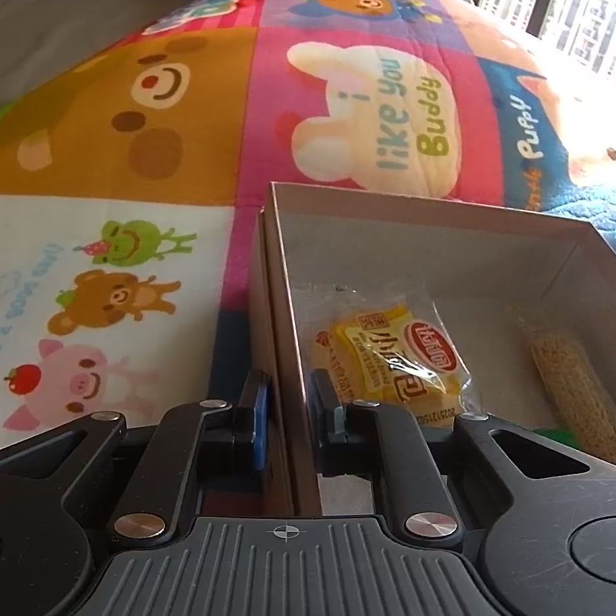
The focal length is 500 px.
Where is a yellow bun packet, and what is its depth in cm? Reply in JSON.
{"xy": [387, 355], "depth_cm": 19.4}
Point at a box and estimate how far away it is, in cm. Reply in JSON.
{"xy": [486, 263], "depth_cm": 26.1}
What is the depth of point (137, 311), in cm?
24.0
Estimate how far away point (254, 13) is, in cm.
42.4
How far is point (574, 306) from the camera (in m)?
0.260
